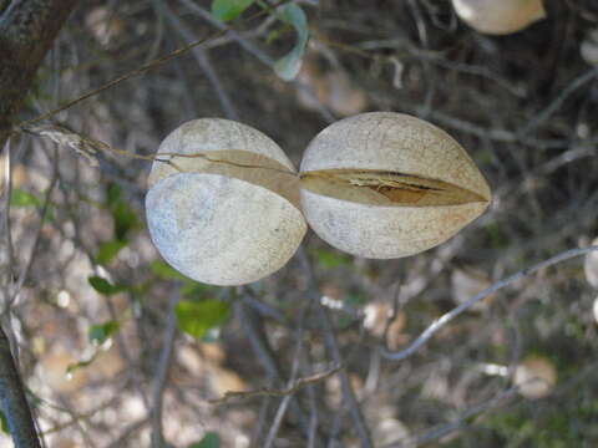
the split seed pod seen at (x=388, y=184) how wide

roughly 3.9 cm

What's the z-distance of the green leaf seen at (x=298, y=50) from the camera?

Estimated at 34.6 cm.

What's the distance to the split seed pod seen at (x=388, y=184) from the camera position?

The depth is 29.5 cm.

